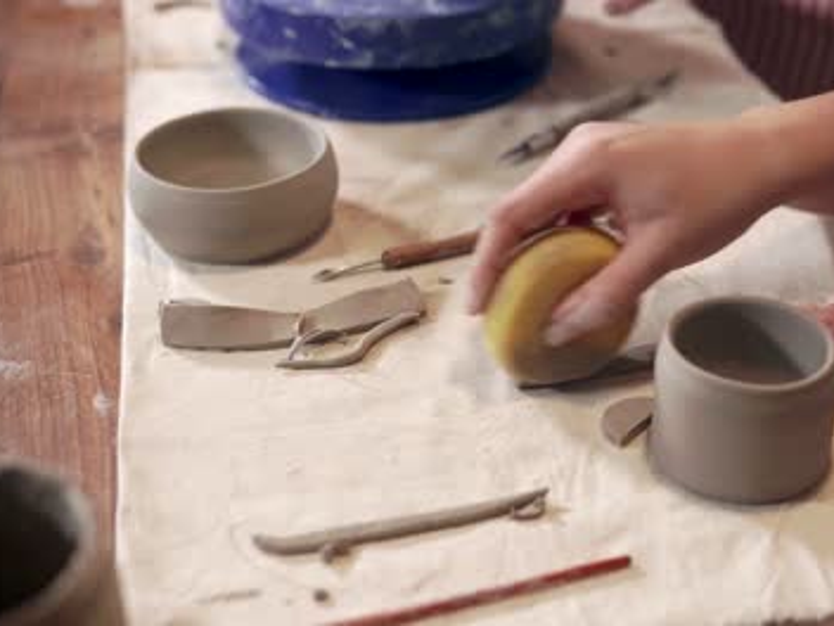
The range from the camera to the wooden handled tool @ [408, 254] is 98.2cm.
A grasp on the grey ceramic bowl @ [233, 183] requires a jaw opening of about 10.8cm.
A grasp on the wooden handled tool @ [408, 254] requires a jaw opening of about 1.1cm.
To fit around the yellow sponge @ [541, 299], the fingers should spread 7.5cm.
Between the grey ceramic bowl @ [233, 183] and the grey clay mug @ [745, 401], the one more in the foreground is the grey clay mug.
